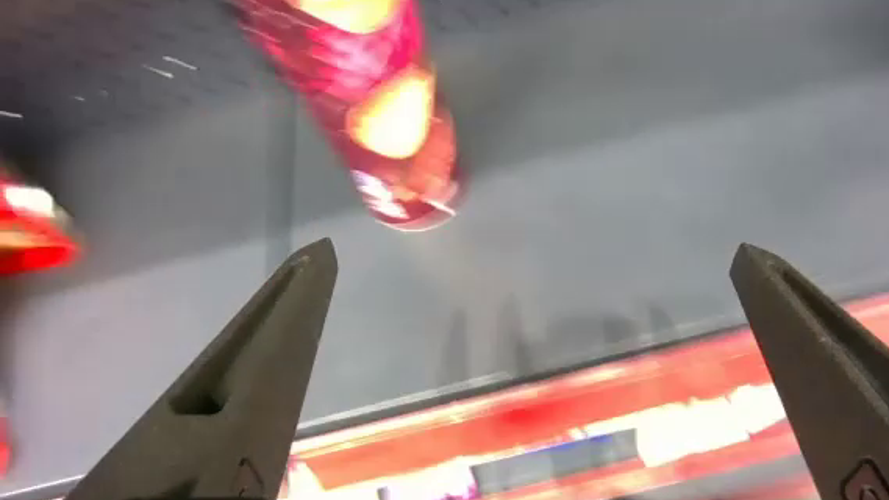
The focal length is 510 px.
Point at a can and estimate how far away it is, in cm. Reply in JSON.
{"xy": [338, 38], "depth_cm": 20.4}
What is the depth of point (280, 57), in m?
0.225
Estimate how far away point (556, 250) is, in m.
0.295
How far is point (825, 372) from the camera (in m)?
0.092
